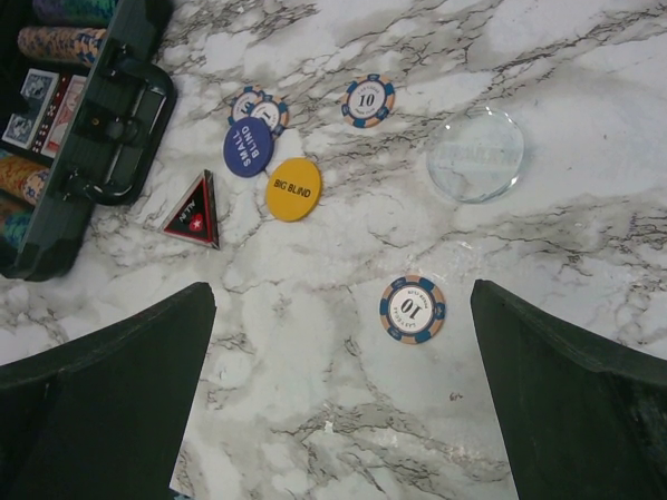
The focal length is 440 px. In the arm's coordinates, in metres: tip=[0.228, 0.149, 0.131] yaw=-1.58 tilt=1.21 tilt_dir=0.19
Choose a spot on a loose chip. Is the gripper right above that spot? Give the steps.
Loose chip: at (412, 310)
Going straight down, the gripper lands at: (445, 321)
Error right in the picture ≈ -0.020 m
Error up in the picture ≈ 0.008 m
Picture right, in the arm's axes = (cos(yaw), sin(yaw)) = (cos(-1.58), sin(-1.58)) = (-0.009, -1.000)
Picture up, in the arm's axes = (-sin(yaw), cos(yaw)) = (1.000, -0.009)
Move = error right × picture right + error up × picture up = -0.020 × (-0.009, -1.000) + 0.008 × (1.000, -0.009) = (0.008, 0.020) m
Target = tip + move = (0.228, 0.149) + (0.008, 0.020) = (0.236, 0.169) m
Distance to move = √(0.008² + 0.020²) = 0.022 m
Lined up (within 0.02 m)? 0.022 ≥ 0.02, so no
